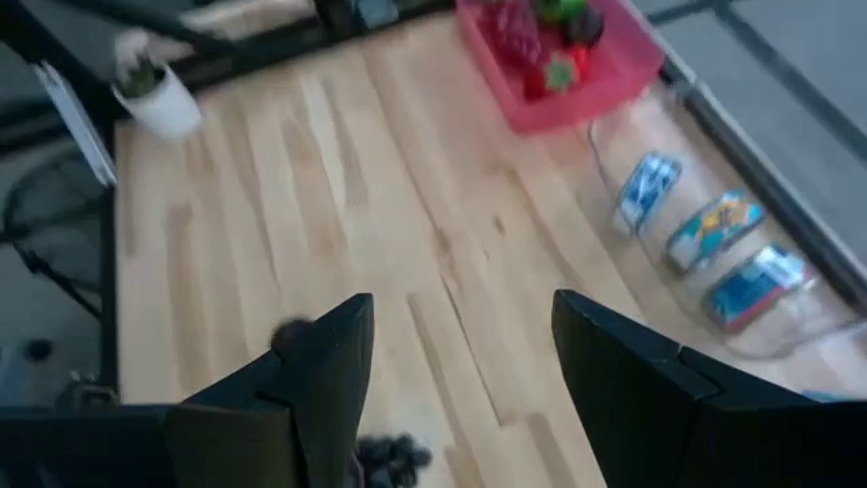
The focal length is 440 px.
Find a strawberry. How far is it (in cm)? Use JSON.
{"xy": [552, 79], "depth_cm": 51.5}
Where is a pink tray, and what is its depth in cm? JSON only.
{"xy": [627, 56], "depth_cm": 56.1}
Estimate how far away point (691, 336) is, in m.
0.429
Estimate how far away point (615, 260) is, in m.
0.471
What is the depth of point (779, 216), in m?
0.466
